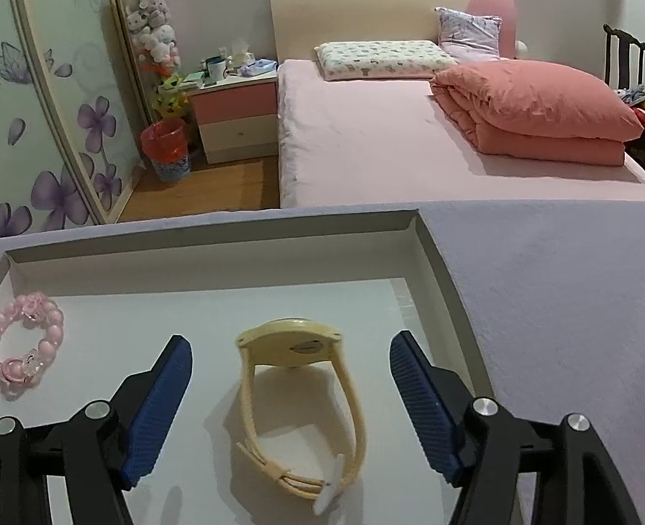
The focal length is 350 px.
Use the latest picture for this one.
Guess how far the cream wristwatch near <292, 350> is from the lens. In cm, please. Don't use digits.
Sixteen centimetres

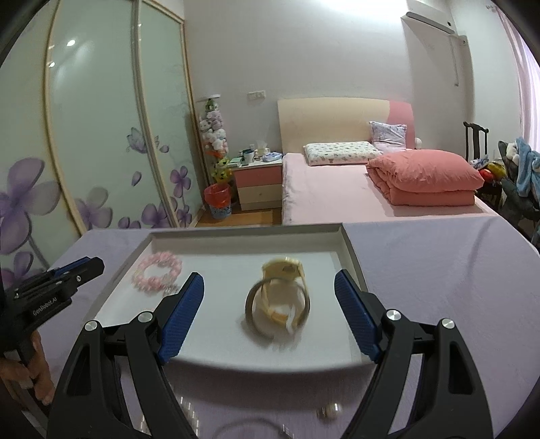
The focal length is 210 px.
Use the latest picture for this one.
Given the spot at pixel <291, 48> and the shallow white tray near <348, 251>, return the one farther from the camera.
The spot at pixel <291, 48>

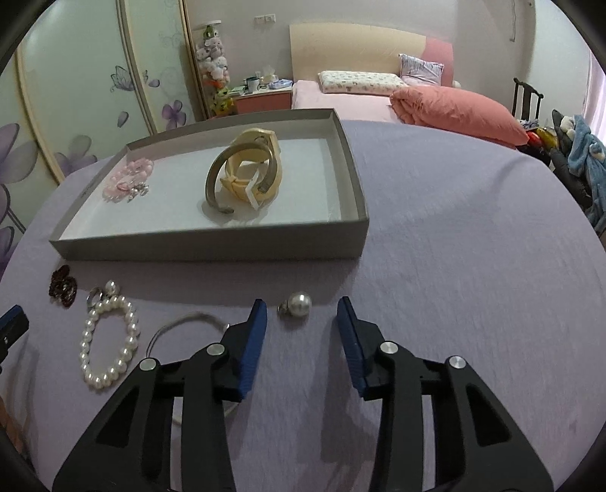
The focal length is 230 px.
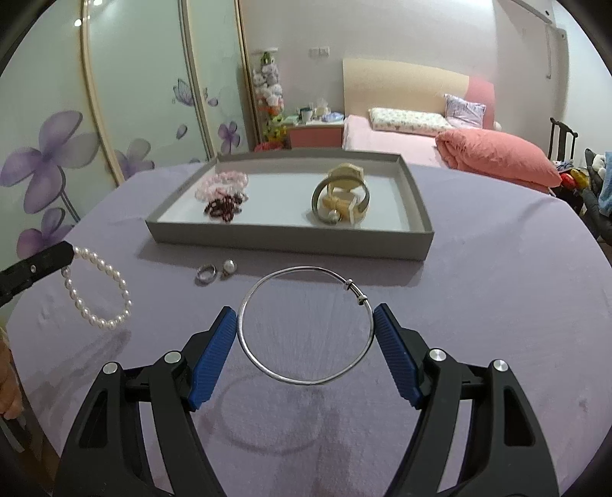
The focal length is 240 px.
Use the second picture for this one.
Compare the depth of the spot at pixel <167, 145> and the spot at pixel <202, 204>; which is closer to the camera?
The spot at pixel <167, 145>

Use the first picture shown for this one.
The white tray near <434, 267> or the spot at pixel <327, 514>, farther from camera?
The white tray near <434, 267>

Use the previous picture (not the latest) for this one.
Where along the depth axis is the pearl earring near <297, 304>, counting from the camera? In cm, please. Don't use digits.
Thirteen centimetres

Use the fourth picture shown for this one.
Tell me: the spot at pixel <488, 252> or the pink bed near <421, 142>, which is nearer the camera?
The spot at pixel <488, 252>

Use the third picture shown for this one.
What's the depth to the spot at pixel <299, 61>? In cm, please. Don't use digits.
One hundred fifty-two centimetres

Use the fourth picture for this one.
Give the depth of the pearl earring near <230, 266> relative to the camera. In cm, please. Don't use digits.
Twenty-two centimetres

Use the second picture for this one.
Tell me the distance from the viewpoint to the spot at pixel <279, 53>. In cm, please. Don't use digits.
One hundred sixty-one centimetres

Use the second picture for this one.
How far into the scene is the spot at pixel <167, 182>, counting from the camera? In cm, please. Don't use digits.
One hundred fifty-three centimetres

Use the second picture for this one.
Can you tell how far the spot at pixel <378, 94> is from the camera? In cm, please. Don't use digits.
One hundred sixty-eight centimetres

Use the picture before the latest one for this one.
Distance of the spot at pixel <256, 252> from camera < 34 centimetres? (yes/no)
Yes

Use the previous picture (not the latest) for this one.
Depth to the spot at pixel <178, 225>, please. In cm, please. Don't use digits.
Nineteen centimetres

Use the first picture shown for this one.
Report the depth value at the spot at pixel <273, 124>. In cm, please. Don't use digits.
One hundred seventy-two centimetres

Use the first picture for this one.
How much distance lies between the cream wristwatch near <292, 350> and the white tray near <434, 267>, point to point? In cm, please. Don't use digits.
Ten centimetres

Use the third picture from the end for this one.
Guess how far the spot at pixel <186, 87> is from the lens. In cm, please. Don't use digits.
One hundred seventy-four centimetres

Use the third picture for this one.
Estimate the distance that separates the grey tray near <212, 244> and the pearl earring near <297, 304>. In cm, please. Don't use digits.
Six centimetres

